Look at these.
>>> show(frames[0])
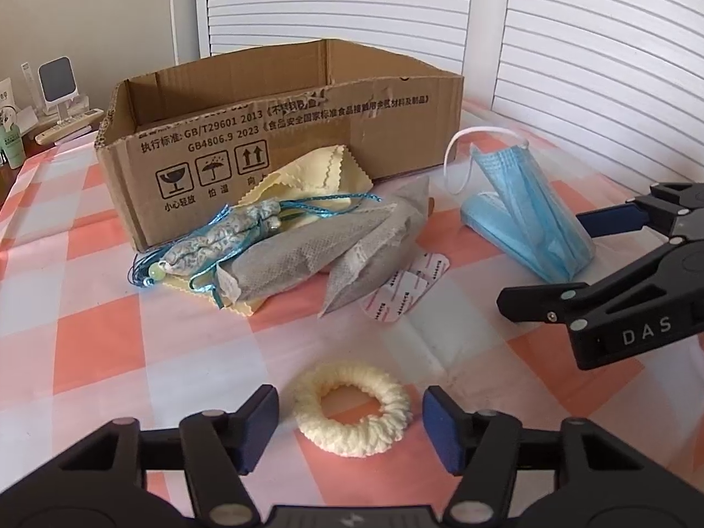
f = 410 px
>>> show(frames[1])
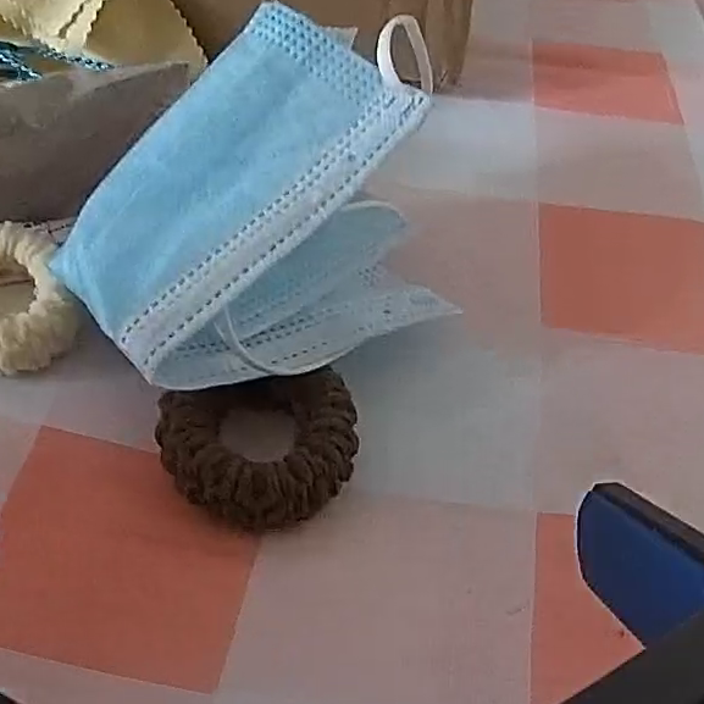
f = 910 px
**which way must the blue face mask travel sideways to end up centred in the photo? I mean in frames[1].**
Right.

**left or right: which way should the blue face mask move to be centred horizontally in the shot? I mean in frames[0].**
Left.

